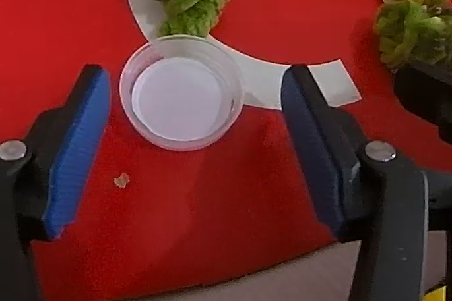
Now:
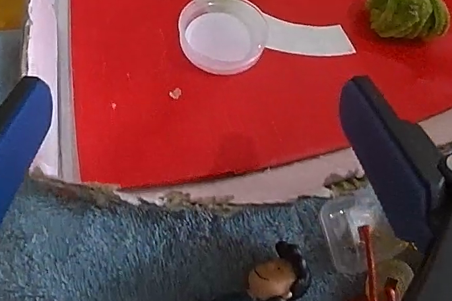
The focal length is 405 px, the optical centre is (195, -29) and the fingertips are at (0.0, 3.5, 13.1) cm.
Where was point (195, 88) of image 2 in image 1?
[148, 172]
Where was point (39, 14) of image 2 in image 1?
out of view
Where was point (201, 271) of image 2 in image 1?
out of view
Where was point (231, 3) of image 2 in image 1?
[193, 45]
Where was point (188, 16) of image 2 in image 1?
[136, 67]
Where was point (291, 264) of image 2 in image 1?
out of view
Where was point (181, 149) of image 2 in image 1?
[130, 258]
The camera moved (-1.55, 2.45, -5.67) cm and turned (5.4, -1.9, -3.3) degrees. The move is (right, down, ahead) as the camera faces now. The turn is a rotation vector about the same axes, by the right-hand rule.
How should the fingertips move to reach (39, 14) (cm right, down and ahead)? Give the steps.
In image 1: out of view, so can't triangulate
Estimated depth ≈ 15.2 cm
Right of the camera ≈ -6.2 cm
Down from the camera ≈ 1.7 cm
Offset = (right, down, depth) − fingertips = (-6.2, 1.7, 15.2) − (0.0, 3.5, 13.1) = (-6.2, -1.8, 2.1) cm
Between the fingers? no
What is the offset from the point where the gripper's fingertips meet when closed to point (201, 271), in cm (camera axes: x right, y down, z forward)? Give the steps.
In image 1: out of view, so can't triangulate
Estimated depth ≈ 12.3 cm
Right of the camera ≈ 0.2 cm
Down from the camera ≈ 11.4 cm
Offset = (right, down, depth) − fingertips = (0.2, 11.4, 12.3) − (0.0, 3.5, 13.1) = (0.2, 7.9, -0.8) cm
Between the fingers? no
